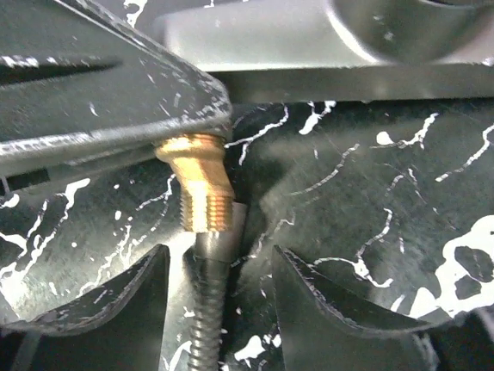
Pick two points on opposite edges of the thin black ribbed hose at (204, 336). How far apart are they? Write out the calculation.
Actual span ≈ 1.3 cm
Edges: (191, 335), (219, 338)
Span in pixels = √((219 - 191)² + (338 - 335)²) = 28 px
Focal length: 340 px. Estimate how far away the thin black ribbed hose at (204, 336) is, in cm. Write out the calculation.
Distance from the camera = focal length · actual span / span in pixels = 340 · 1.3 / 28 = 15.8 cm
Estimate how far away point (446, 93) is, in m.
0.126
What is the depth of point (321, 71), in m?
0.109
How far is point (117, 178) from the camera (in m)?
0.178
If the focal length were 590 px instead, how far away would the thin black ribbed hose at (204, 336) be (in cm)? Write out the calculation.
Distance from the camera = focal length · actual span / span in pixels = 590 · 1.3 / 28 = 27.4 cm
